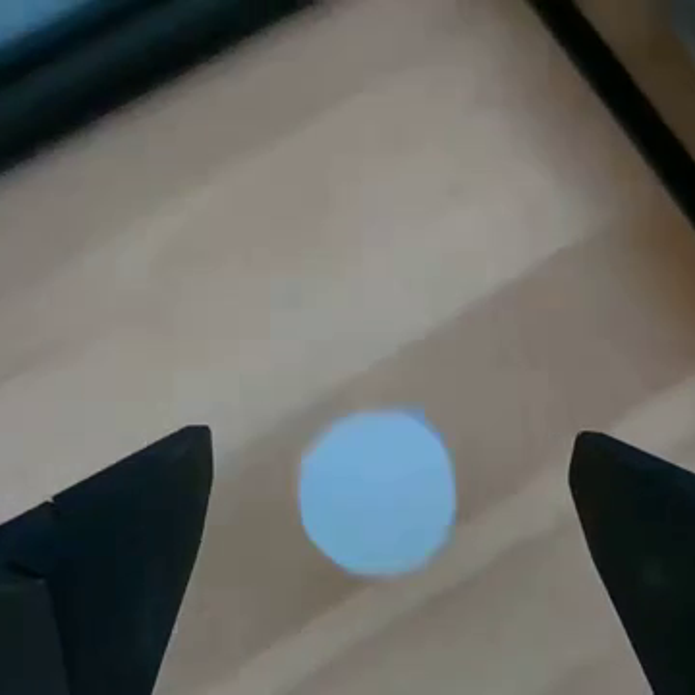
Question: whats the distance to the white-capped bottle at pixel (377,491) from the gripper fingers
Measure in cm. Roughly is fine.
Answer: 1

